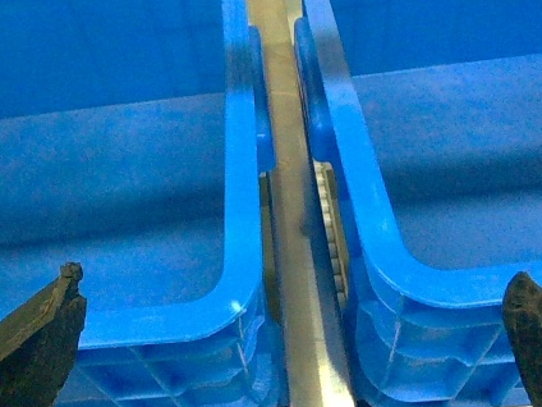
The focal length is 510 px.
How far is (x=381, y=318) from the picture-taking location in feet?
0.795

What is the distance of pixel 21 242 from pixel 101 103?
15.5cm

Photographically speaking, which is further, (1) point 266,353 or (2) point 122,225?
(2) point 122,225

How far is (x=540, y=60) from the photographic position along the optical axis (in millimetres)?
490

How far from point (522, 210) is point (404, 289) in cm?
26.0

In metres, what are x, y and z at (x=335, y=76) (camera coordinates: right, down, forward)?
(0.034, -0.067, 0.268)

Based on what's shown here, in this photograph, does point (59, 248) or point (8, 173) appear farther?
point (8, 173)

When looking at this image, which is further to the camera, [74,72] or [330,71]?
[74,72]

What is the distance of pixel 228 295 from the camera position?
19.0 centimetres

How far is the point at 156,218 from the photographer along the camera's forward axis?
1.374ft

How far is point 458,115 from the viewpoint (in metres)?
0.459

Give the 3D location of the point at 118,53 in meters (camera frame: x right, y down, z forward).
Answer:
(-0.137, -0.134, 0.445)

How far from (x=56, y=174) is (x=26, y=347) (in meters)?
0.413

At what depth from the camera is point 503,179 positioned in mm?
419

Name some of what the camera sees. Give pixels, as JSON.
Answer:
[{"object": "metal rail", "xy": [279, 146]}]

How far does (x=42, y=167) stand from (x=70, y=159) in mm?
27

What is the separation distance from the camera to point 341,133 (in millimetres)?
240

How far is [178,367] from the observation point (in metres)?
0.230
